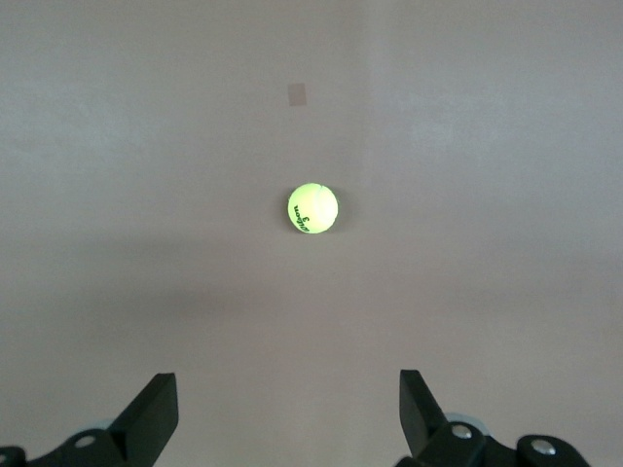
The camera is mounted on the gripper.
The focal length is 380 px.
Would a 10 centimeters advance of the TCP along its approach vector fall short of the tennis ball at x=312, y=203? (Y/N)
Y
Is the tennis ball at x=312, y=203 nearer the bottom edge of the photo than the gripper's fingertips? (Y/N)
N
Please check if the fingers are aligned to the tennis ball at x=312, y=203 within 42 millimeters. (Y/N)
N
